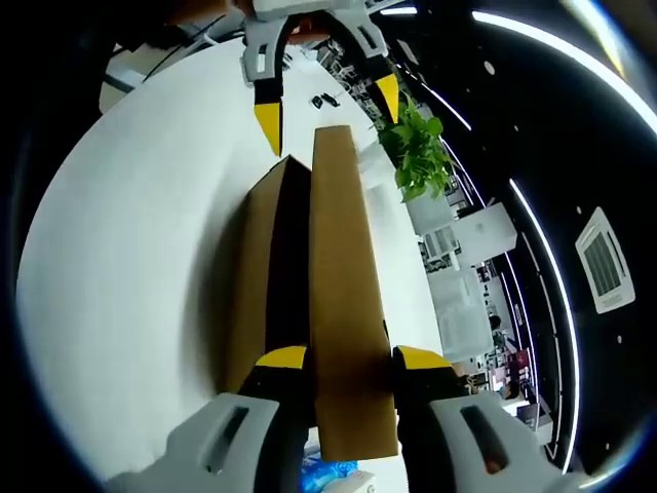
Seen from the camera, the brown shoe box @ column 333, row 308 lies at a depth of 0.112 metres.
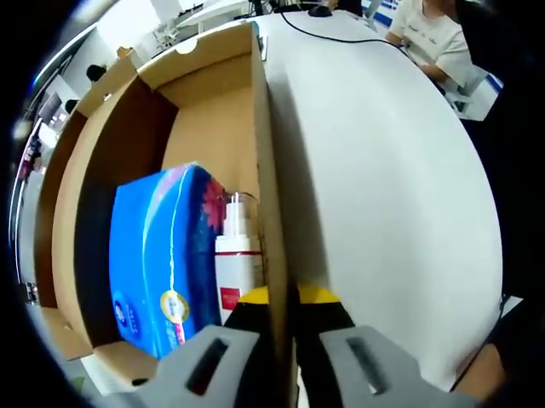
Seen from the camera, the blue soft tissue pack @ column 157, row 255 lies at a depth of 0.084 metres.
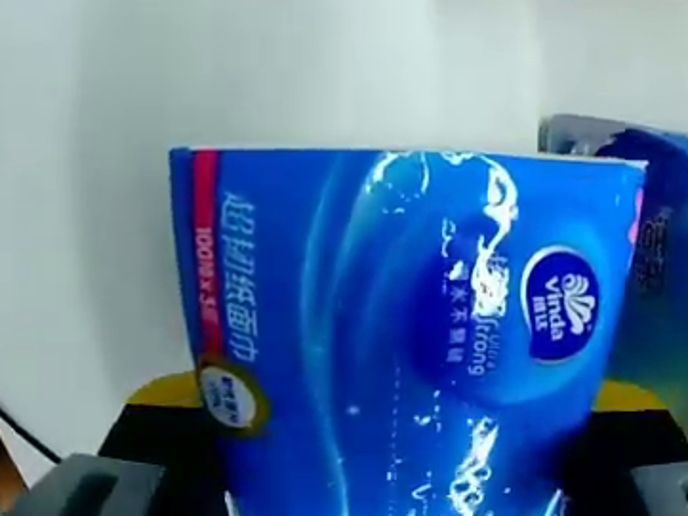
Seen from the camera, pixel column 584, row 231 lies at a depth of 0.058 metres.
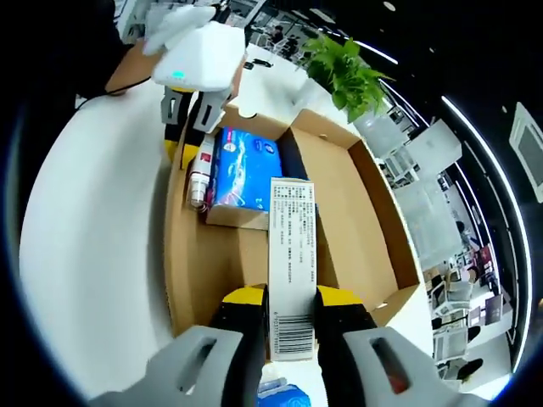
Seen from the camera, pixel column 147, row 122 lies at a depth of 0.219 metres.
